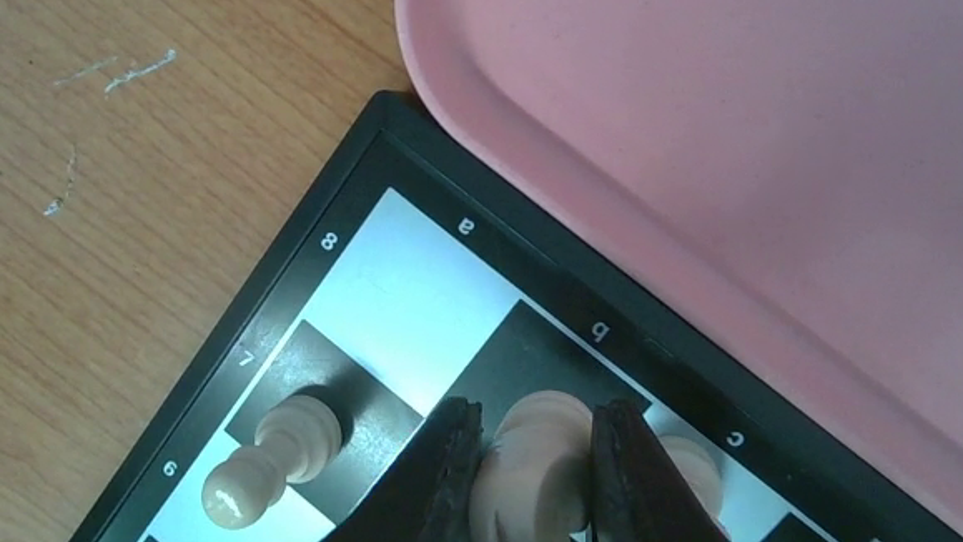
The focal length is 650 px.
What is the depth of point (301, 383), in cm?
13.2
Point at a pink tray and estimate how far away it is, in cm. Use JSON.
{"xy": [770, 68], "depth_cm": 12.5}
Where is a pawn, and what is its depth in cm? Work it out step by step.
Pixel: (296, 434)
Endpoints: (216, 524), (327, 407)
Apparent size = √((327 − 216)² + (524 − 407)²) = 161 px
Physical size ≈ 2.8 cm
Depth = focal length × physical size / apparent size = 650 × 2.8 / 161 = 11.3 cm
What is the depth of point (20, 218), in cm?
15.8
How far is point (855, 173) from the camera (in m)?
0.124
